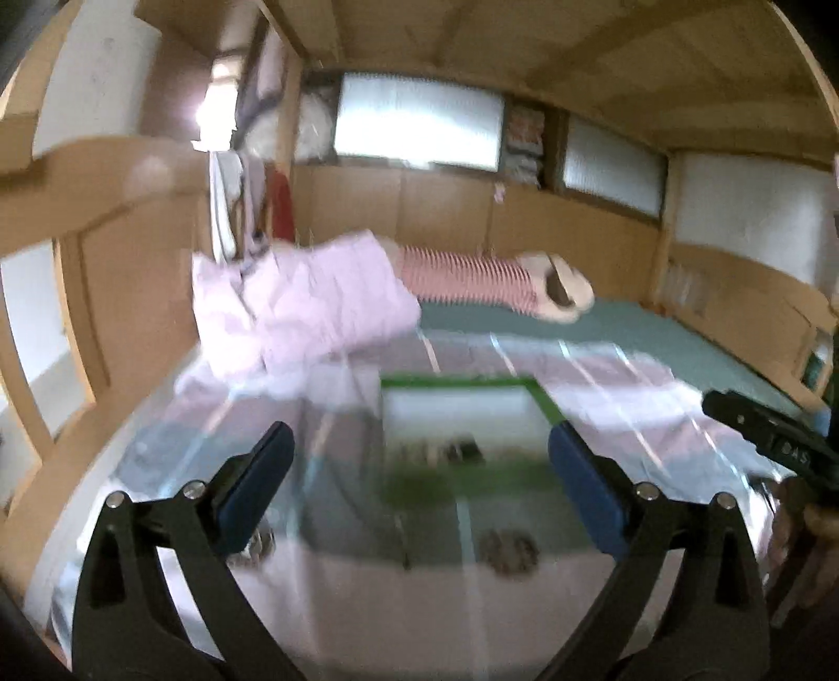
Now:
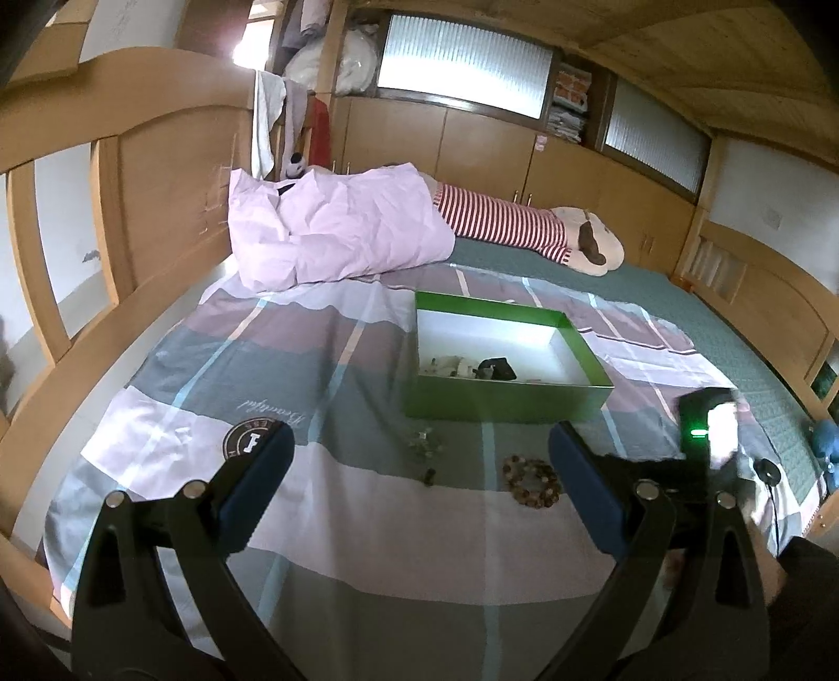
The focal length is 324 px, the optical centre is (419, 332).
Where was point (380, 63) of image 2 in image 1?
[335, 128]
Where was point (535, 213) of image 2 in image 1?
[499, 266]
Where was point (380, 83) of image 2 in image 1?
[337, 149]
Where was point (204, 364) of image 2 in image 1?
[183, 460]
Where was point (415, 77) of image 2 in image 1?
[370, 140]
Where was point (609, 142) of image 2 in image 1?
[567, 181]
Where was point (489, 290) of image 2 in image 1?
[458, 361]
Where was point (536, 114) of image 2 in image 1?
[493, 165]
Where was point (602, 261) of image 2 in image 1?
[571, 305]
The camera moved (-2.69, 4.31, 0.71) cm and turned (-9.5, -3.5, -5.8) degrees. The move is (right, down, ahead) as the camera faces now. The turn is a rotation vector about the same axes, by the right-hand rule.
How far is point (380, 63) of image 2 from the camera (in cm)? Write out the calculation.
Same point in image 1: (335, 128)
Lens distortion: too large to triangulate
Depth ≈ 97.0 cm
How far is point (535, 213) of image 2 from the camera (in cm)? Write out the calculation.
Same point in image 1: (499, 266)
Lens distortion: too large to triangulate
Depth ≈ 109.1 cm
